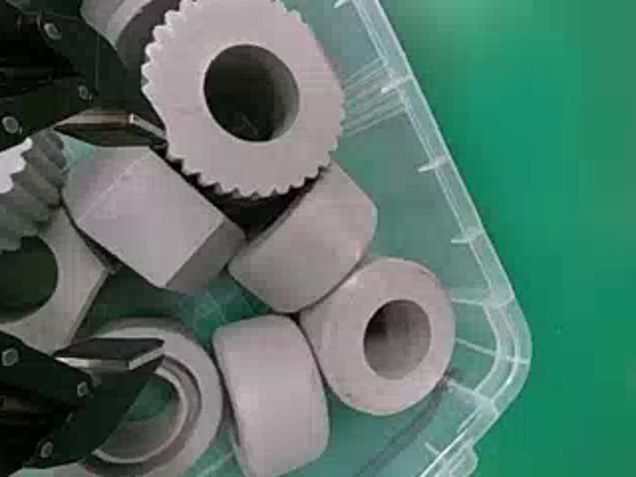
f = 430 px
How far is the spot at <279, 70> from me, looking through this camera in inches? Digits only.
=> 9
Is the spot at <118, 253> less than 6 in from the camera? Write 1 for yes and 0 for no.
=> 0
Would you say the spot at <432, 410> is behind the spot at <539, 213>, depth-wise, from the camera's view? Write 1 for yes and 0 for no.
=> 0
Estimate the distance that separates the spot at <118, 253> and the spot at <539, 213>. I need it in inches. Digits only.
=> 16
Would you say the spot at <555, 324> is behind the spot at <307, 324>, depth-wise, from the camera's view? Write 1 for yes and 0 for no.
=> 1
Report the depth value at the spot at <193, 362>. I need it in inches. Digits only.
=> 10
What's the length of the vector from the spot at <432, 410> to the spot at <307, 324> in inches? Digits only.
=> 4
